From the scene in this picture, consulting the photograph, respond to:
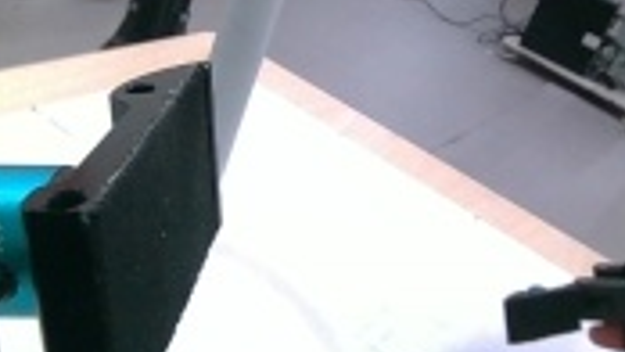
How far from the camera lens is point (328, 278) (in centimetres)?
46.9

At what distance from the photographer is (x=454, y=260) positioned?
0.533 meters

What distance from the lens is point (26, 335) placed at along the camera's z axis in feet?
1.140

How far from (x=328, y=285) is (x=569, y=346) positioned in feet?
0.524

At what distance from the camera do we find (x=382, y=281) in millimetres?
485

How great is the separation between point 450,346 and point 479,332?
0.093ft

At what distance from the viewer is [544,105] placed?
286.5 cm

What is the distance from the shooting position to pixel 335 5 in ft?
10.091

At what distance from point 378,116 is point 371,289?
1856mm

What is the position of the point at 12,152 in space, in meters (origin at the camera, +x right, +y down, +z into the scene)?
(-0.173, -0.015, 0.473)

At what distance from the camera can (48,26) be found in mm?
2079

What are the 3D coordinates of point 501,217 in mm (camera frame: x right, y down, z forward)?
(154, 33, 630)

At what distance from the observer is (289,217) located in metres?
0.509

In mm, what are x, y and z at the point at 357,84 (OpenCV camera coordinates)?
(147, -294, 2463)

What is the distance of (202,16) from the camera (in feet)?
8.317
